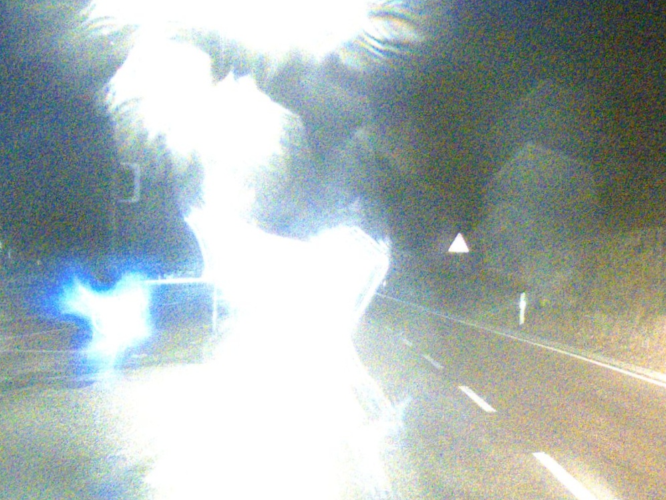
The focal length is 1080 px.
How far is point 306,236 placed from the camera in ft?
88.6

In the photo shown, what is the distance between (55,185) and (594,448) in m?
11.9

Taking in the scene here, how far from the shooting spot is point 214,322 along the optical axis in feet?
88.0

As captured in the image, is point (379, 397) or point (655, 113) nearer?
point (379, 397)

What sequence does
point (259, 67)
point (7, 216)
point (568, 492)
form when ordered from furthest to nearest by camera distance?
point (259, 67), point (7, 216), point (568, 492)

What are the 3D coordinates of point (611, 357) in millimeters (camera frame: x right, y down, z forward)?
(5209, 1917, 19822)

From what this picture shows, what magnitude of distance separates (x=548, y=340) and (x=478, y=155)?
67.8 ft

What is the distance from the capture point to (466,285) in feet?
148

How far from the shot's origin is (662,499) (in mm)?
7480

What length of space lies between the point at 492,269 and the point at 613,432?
34304 mm

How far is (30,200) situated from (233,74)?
29.6ft

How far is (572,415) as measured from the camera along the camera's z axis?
39.2 ft

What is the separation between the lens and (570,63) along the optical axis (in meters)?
39.1

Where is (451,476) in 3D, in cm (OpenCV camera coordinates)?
(93, 170, 839)

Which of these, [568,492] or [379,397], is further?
[379,397]

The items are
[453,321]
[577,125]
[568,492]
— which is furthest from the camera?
[453,321]

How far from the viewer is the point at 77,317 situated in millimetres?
18879

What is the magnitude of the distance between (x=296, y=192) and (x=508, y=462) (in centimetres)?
1859

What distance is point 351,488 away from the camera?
25.7 ft

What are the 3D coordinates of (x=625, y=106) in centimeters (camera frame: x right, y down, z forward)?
(1066, -499, 3882)

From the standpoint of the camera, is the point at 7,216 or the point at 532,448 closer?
the point at 532,448

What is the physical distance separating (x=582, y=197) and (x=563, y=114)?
3890mm

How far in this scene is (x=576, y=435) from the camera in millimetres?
10684
